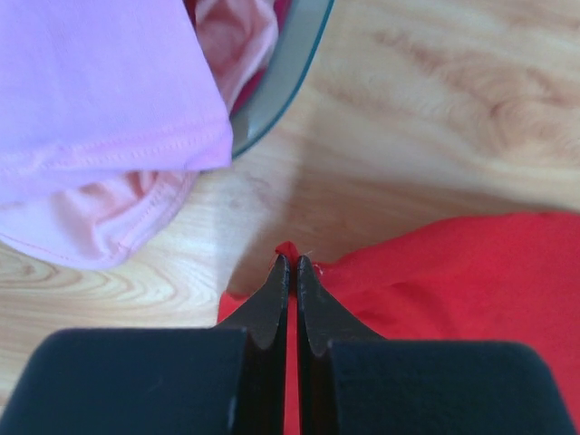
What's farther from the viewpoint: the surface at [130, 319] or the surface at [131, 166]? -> surface at [130, 319]
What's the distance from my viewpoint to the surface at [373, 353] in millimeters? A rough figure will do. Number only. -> 32
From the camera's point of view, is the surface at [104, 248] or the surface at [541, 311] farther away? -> surface at [541, 311]
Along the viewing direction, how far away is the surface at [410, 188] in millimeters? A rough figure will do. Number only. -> 237
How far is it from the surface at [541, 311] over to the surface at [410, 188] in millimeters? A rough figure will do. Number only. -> 143
